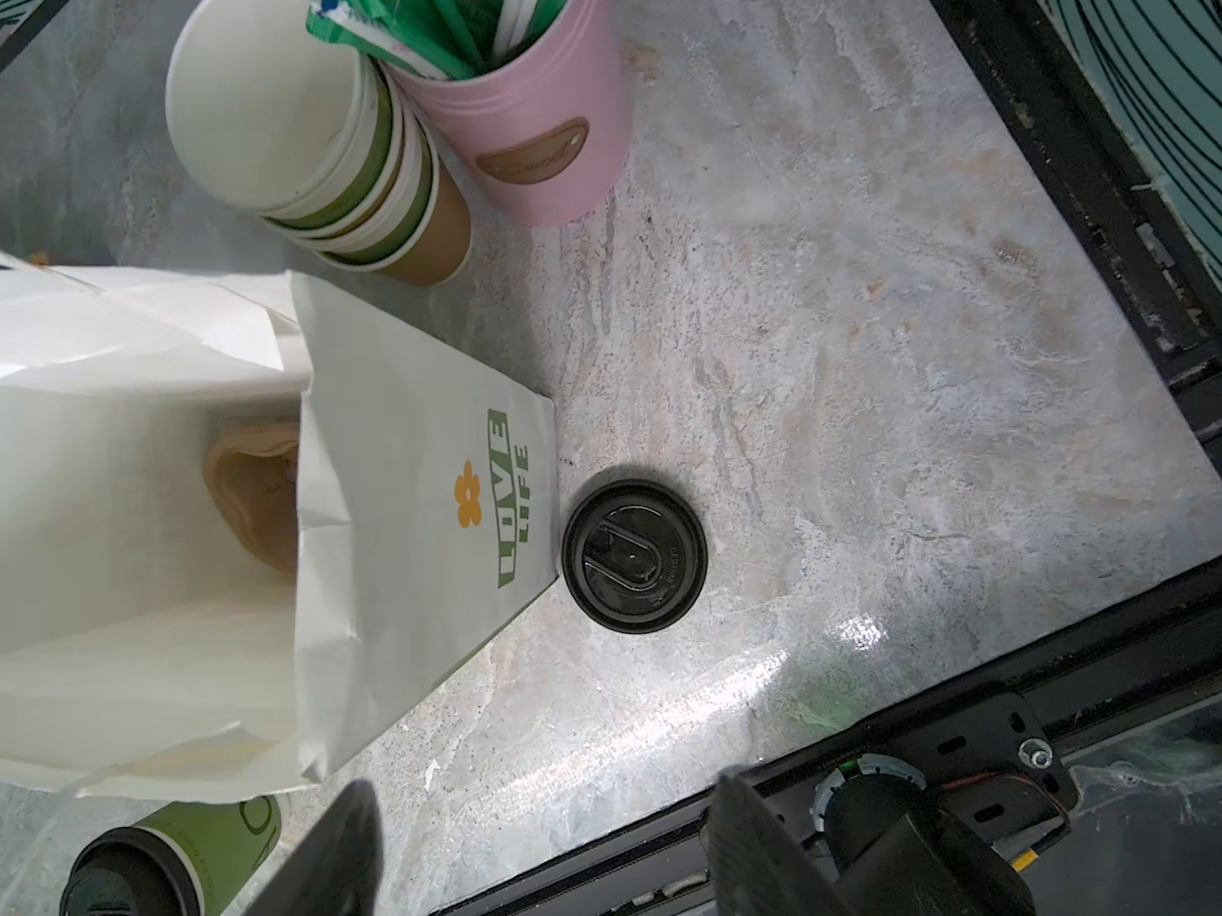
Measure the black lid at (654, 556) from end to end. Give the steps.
Real span ≈ 8.6 cm
Endpoints: (563, 556), (706, 556)
Span in pixels = 706 - 563 = 143 px
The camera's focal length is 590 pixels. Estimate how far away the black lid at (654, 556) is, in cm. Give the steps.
Depth = focal length × real span / span in pixels = 590 × 8.6 / 143 = 35.5 cm
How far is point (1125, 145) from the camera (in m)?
0.32
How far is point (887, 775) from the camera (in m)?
0.34
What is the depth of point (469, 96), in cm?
24.0
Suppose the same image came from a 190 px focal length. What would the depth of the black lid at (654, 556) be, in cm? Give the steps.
Depth = focal length × real span / span in pixels = 190 × 8.6 / 143 = 11.4 cm
